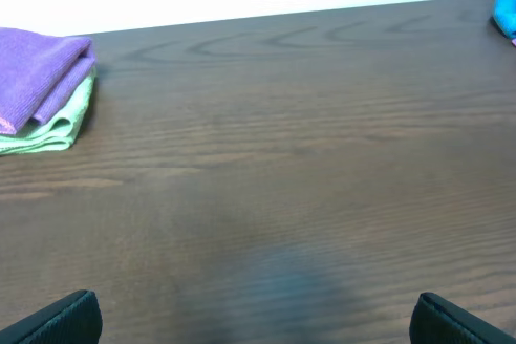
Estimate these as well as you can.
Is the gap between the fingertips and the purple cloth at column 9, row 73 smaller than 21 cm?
No.

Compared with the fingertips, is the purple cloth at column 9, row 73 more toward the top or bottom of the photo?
Top.

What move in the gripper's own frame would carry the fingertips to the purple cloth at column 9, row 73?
Left 24.1 cm; up 2.8 cm; forward 27.9 cm.

